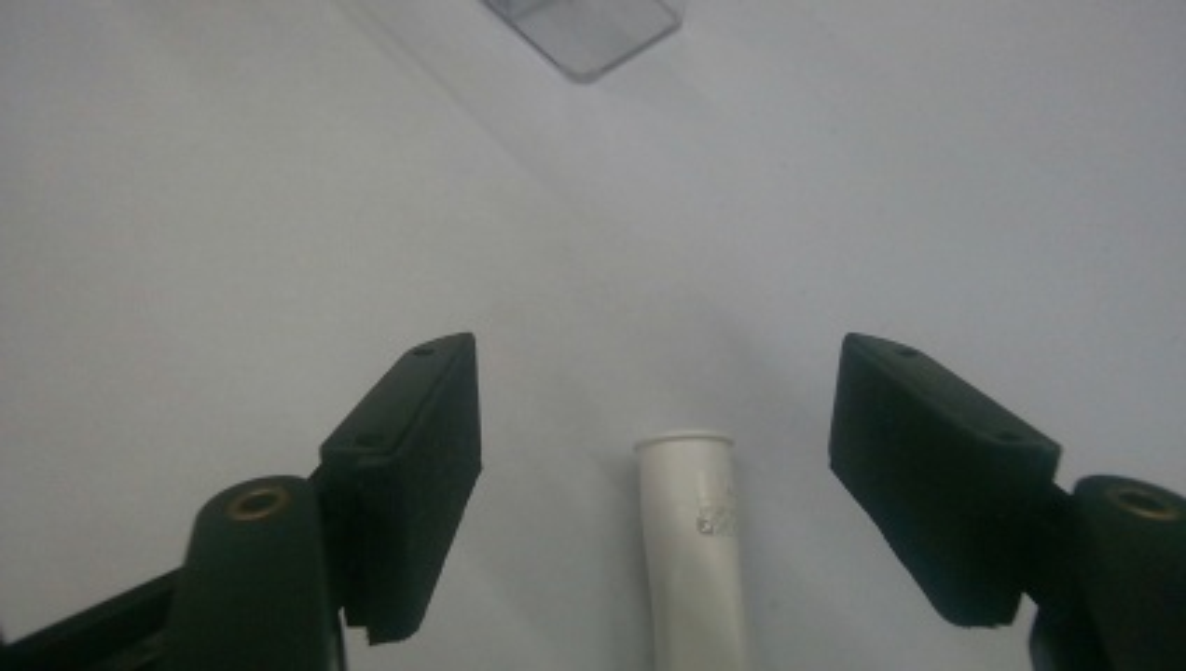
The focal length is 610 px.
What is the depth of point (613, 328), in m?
0.19
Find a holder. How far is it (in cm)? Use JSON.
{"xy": [588, 32], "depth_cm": 24.2}
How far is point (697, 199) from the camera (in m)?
0.21
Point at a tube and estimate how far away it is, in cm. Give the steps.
Pixel: (695, 546)
Edges: (645, 555), (739, 549)
Size in pixels = √((739 − 645)² + (555 − 549)²) = 94 px
Real size ≈ 2.3 cm
Distance = focal length × real size / size in pixels = 610 × 2.3 / 94 = 14.9 cm
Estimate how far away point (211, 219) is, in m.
0.20
